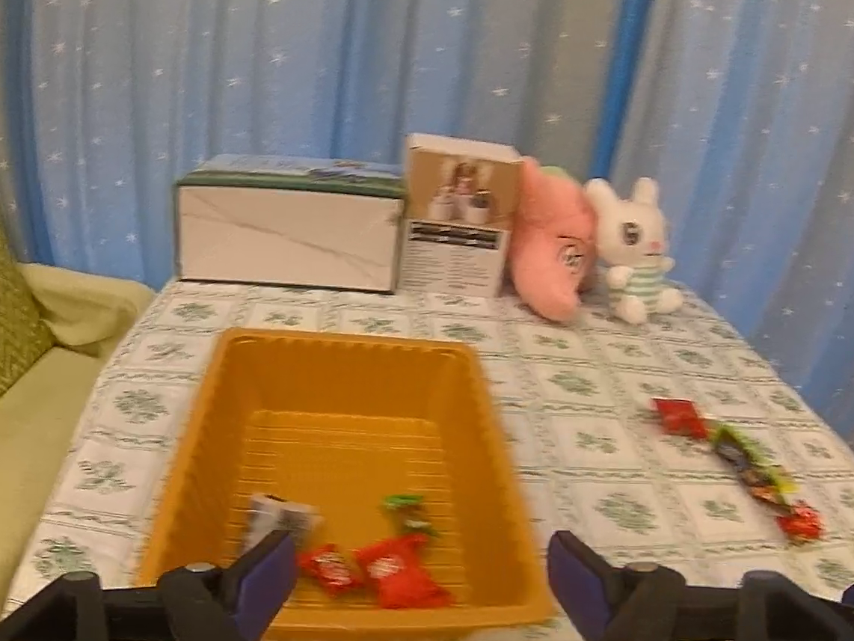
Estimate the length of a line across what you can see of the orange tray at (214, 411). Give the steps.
True span ≈ 21.3 cm
Edges: (165, 483), (522, 494)
Span in the image = √((522 − 165)² + (494 − 483)²) = 357 px
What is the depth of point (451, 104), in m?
0.84
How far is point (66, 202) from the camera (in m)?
1.03
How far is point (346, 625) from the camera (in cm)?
24.3
